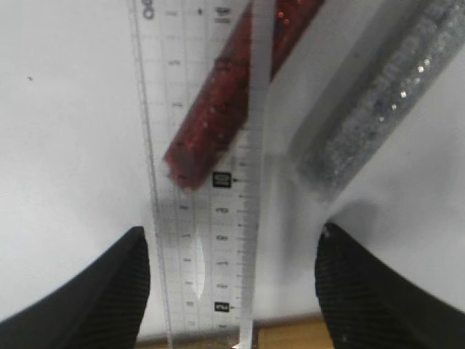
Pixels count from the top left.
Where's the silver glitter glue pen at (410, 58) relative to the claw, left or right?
Should be right.
